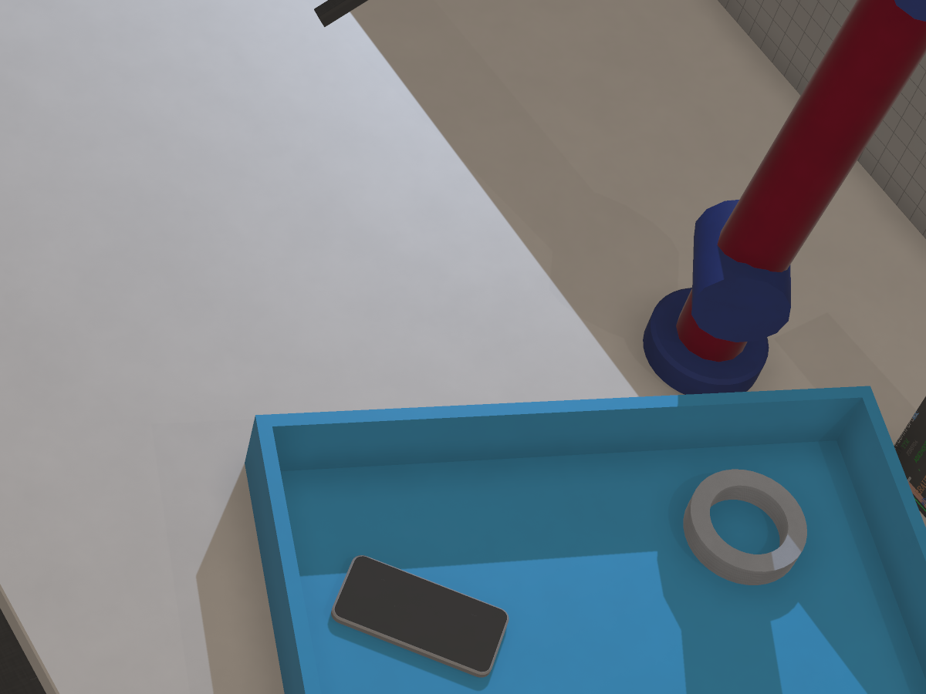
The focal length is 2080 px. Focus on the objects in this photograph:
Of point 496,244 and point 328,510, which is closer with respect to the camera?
point 328,510

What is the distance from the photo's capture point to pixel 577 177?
2.19m

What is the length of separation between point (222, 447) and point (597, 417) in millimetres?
345

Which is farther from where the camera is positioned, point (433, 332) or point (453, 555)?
point (433, 332)

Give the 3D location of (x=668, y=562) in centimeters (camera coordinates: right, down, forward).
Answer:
(18.9, 19.8, 191.1)

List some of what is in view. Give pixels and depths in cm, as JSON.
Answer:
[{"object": "phone", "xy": [420, 616], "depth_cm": 181.1}]

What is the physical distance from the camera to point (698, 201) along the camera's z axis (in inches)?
87.01

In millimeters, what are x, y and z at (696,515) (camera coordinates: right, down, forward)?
(216, 156, 1920)

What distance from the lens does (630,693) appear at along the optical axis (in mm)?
1817

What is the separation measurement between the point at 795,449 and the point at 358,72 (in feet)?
2.03

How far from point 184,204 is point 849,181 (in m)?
0.73

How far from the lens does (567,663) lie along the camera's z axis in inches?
71.74

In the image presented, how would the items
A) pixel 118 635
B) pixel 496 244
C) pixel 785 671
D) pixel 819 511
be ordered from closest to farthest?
1. pixel 118 635
2. pixel 785 671
3. pixel 819 511
4. pixel 496 244

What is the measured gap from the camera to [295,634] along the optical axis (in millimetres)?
1700

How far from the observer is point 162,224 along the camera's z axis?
2.04m

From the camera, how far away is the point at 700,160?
224.9cm

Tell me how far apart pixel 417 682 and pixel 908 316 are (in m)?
0.71

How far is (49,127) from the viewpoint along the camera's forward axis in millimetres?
2082
